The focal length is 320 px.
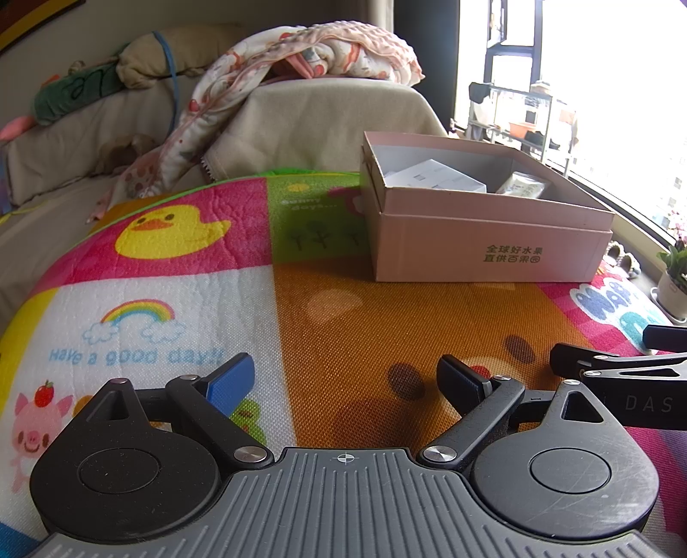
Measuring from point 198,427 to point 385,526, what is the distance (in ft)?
0.165

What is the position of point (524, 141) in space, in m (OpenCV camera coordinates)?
(1.236, -0.977, 1.796)

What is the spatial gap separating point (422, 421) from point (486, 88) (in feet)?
8.972

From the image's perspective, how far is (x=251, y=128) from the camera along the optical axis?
0.381m

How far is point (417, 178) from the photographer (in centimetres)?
25.7

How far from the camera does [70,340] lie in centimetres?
15.5

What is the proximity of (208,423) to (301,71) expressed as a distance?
0.476 meters

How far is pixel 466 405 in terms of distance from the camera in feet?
0.337

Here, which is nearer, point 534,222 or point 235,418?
point 235,418

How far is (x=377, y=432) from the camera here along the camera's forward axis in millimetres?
132

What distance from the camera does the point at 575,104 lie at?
4.858 ft

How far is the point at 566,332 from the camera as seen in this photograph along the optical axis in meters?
0.180

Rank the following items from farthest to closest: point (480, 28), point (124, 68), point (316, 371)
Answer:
point (480, 28) → point (124, 68) → point (316, 371)

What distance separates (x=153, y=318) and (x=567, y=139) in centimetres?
242.4

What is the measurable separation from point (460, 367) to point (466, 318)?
8.3cm

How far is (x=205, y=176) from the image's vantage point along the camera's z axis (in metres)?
0.414

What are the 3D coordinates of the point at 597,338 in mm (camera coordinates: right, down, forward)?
(180, 39, 173)

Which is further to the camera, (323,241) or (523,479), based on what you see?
(323,241)

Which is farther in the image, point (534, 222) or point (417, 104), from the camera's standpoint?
point (417, 104)

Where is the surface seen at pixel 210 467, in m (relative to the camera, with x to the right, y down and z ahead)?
(-0.027, 0.037, 0.054)

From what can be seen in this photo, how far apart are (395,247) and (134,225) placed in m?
0.276

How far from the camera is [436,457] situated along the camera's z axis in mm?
60

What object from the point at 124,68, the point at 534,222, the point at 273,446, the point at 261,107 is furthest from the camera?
the point at 124,68
